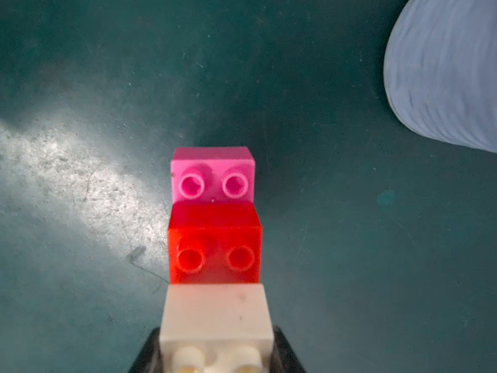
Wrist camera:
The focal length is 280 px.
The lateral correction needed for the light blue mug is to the right.
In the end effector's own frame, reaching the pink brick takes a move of 0 centimetres right, 4 centimetres up and 4 centimetres forward.
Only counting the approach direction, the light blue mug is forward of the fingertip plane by 6 centimetres.
